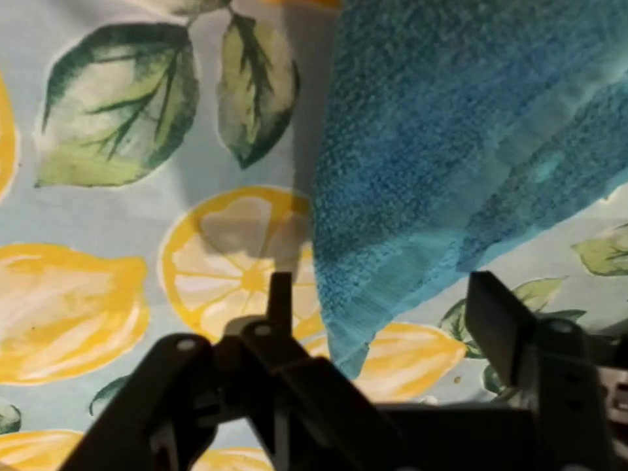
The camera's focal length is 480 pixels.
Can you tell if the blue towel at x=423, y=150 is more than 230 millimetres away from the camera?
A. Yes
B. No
B.
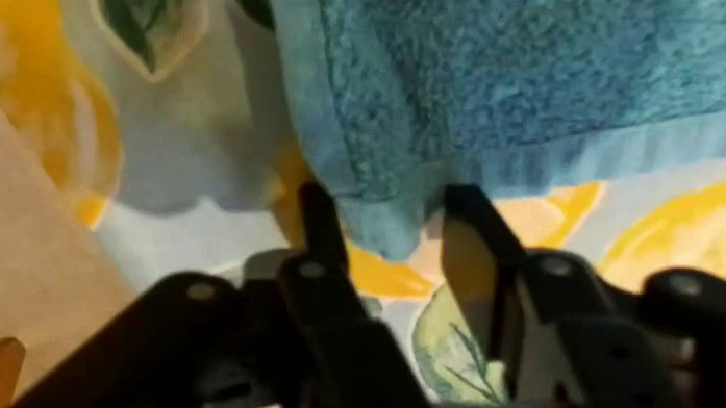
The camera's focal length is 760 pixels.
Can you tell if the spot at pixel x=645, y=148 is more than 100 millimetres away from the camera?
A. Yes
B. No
A.
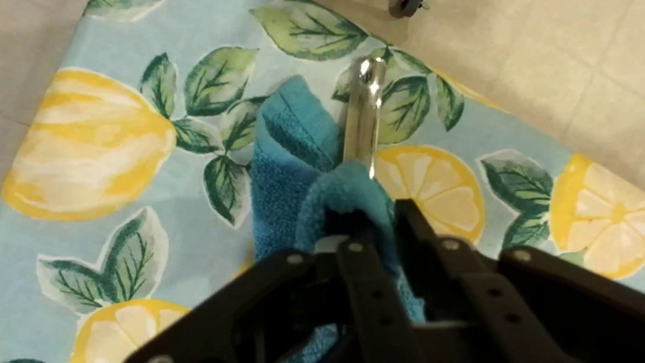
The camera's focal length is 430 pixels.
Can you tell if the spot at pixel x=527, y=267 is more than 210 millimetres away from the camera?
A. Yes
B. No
B.
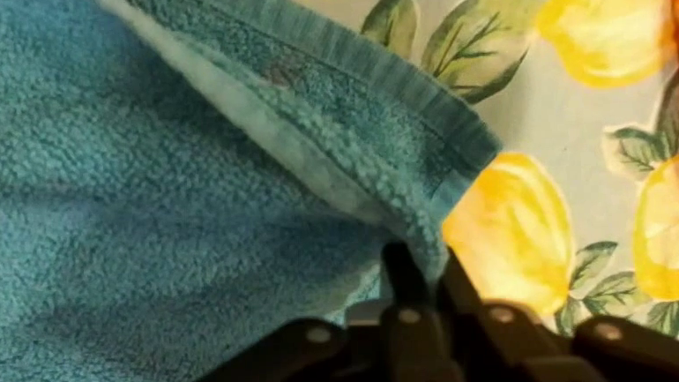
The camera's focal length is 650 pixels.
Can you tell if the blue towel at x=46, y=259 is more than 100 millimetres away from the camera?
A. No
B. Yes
B.
